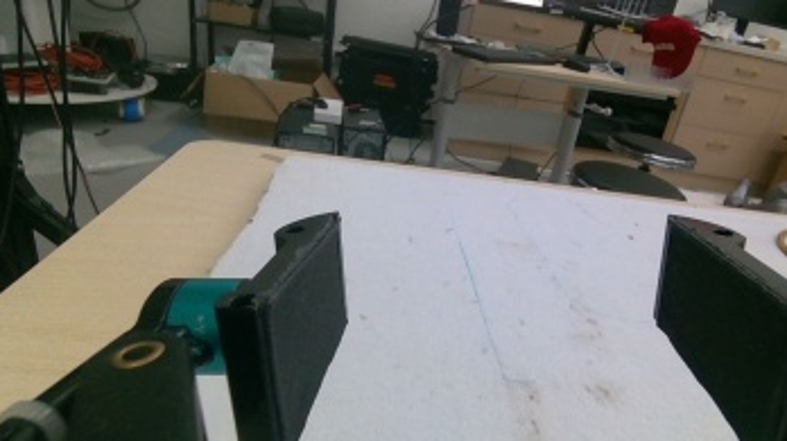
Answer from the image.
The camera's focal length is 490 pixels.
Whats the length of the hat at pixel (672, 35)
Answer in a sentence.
The true length of the hat at pixel (672, 35), not its pixel size, is 0.20 m.
